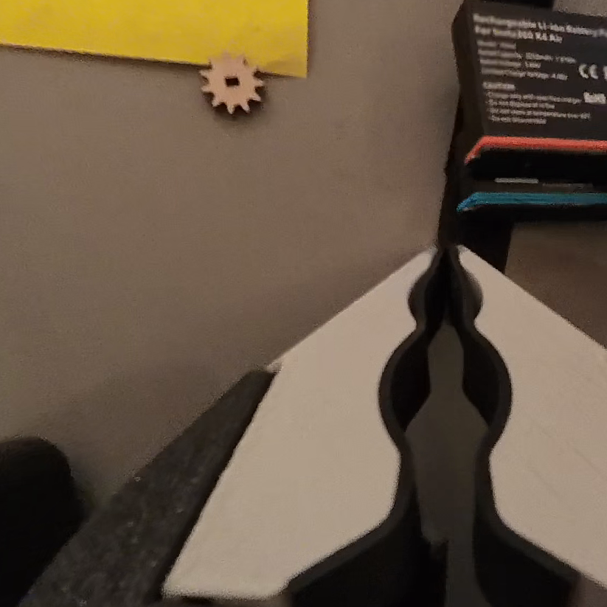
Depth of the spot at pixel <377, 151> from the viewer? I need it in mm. 155mm.
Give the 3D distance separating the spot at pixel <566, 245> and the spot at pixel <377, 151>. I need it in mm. 58mm.
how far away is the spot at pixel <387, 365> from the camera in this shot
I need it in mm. 95mm.
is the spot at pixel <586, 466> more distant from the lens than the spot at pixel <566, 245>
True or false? False.
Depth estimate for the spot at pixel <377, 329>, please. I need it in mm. 104mm.
